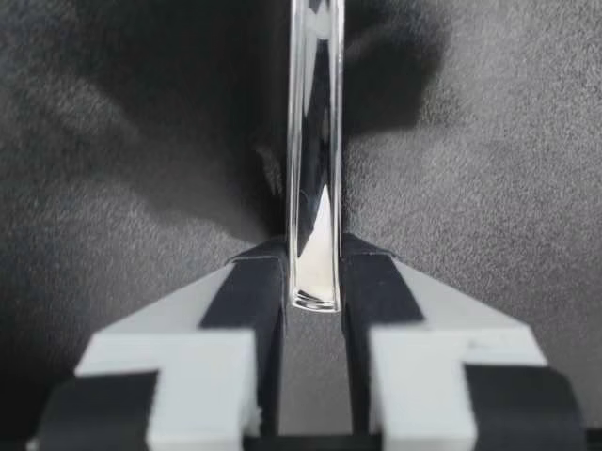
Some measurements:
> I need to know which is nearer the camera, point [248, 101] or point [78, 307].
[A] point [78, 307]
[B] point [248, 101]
B
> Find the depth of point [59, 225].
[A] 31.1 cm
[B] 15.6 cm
B
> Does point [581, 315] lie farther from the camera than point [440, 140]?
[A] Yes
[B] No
A
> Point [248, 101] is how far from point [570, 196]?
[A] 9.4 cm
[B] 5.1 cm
A
